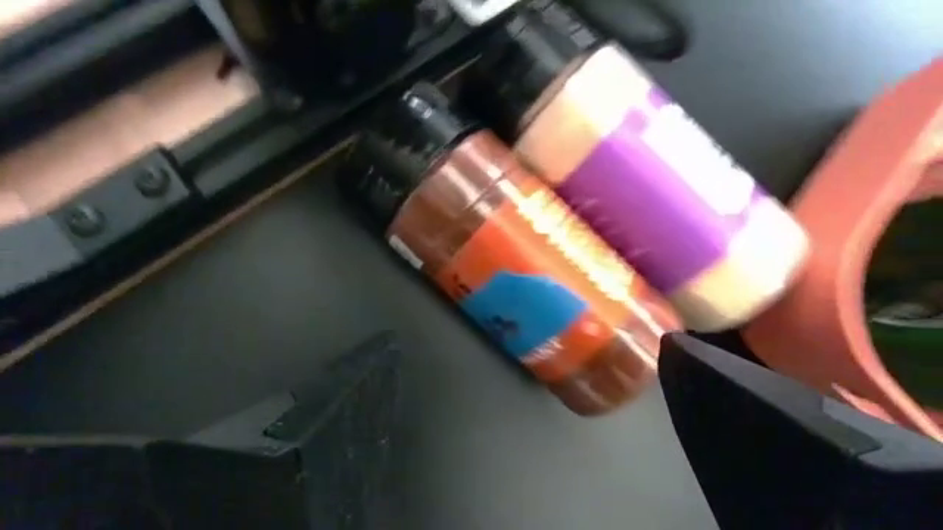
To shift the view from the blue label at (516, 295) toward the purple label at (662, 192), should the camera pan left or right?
Right.
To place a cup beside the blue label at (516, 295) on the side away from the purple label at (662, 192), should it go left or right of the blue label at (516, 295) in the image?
Left.
